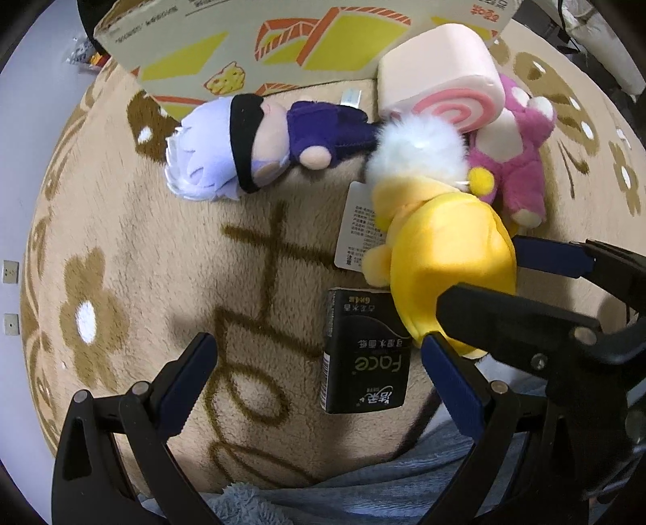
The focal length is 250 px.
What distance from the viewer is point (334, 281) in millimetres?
136

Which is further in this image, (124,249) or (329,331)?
(124,249)

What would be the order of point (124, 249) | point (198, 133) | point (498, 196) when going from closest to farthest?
point (198, 133) → point (498, 196) → point (124, 249)

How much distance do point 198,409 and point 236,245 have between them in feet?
0.373

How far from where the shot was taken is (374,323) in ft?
0.375

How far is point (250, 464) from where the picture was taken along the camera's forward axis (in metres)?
0.129

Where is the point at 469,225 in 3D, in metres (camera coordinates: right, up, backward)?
(0.065, 0.016, -0.094)

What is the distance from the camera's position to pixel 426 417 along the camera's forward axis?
130 mm

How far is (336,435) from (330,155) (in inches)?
6.29

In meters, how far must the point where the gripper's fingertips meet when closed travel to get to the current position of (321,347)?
0.011

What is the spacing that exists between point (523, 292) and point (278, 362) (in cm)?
17.3

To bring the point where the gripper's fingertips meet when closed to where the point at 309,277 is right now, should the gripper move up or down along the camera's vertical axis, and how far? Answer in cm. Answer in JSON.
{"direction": "up", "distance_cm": 2.7}

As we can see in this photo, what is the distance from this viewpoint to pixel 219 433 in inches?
5.13

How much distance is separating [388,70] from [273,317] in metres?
0.165

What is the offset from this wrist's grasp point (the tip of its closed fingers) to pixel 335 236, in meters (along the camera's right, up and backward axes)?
(0.009, 0.049, -0.007)

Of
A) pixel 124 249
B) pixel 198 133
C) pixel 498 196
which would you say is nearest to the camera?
pixel 198 133

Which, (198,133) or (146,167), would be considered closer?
(198,133)

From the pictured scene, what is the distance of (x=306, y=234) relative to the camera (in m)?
0.138

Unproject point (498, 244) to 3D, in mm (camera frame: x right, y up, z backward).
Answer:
(86, 9, -97)

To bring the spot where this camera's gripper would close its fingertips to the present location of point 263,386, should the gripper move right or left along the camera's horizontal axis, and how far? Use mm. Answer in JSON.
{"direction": "left", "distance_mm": 33}

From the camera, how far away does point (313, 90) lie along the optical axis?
14.6 cm

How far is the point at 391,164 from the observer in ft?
0.340

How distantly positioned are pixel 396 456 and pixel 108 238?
0.877ft

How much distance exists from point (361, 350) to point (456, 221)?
0.073 metres

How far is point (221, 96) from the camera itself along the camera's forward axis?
13.2 cm

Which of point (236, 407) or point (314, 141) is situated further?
point (236, 407)

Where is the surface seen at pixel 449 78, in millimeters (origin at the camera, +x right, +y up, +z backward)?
(62, 89, -82)
